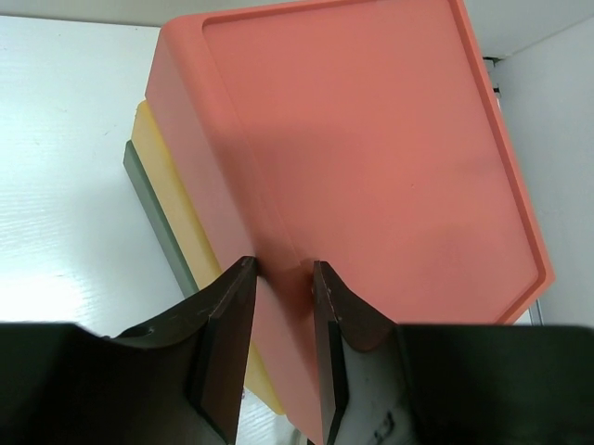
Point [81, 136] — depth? 30.5 cm
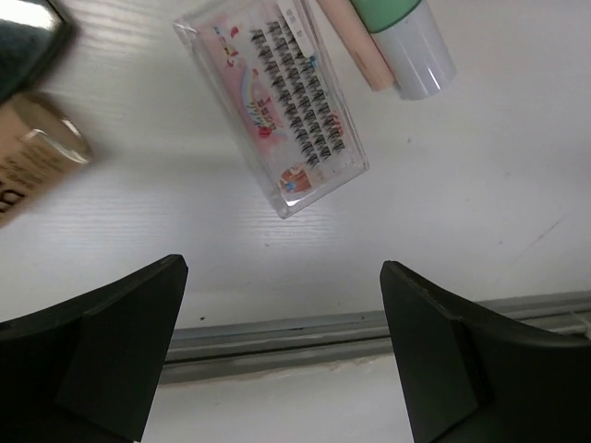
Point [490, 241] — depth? 30.2 cm
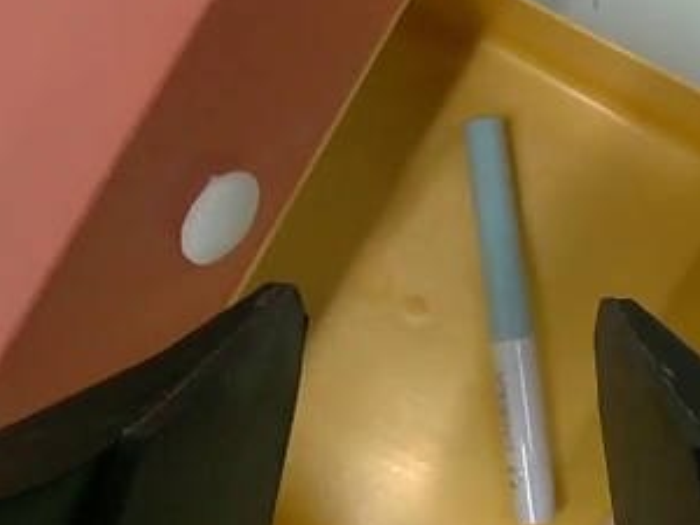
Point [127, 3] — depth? 16.9 cm
